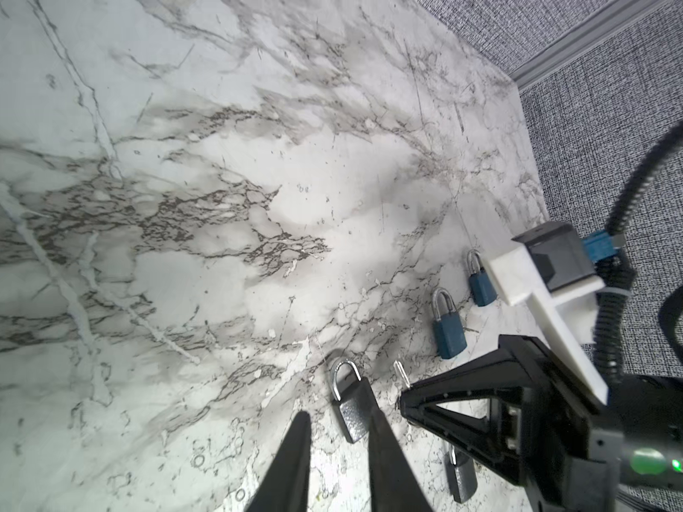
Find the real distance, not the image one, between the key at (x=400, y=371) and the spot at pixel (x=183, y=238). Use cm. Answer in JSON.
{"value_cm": 19.0}
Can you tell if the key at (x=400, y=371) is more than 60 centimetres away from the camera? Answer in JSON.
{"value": false}
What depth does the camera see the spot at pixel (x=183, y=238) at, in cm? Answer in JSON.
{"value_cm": 16.3}
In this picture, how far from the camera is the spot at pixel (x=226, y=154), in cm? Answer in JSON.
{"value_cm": 18.9}
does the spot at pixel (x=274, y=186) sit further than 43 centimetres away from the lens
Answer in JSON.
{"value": false}
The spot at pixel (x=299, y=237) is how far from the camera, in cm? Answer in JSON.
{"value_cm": 21.1}
